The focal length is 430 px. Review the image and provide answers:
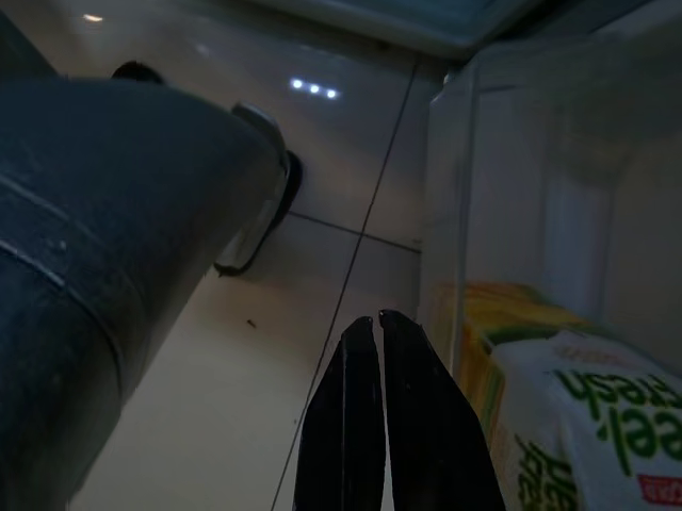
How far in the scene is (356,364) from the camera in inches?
3.21

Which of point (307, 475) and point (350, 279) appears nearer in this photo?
point (307, 475)

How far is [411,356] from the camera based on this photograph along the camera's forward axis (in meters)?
0.08

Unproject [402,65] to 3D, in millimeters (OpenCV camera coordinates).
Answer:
(85, -259, 603)

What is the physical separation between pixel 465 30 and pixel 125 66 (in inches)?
17.39

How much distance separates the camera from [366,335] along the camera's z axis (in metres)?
0.09

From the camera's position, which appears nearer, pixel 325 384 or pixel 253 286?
pixel 325 384

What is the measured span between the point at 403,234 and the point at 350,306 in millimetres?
136

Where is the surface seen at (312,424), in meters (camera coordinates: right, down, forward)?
(-0.005, 0.029, 0.073)

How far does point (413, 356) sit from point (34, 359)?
0.279 feet

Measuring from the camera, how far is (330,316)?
0.64 metres

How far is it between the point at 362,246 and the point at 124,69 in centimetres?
40.9

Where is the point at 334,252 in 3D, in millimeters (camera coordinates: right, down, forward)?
(-10, 3, 613)

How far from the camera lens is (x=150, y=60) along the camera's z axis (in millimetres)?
584

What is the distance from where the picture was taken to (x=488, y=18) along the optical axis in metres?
0.42

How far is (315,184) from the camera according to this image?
2.113 ft

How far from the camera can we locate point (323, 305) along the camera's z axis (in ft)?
2.08

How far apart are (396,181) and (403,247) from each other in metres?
0.10

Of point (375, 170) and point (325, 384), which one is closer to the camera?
point (325, 384)

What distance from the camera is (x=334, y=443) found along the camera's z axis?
6.8cm

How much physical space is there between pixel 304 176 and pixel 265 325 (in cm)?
22.8
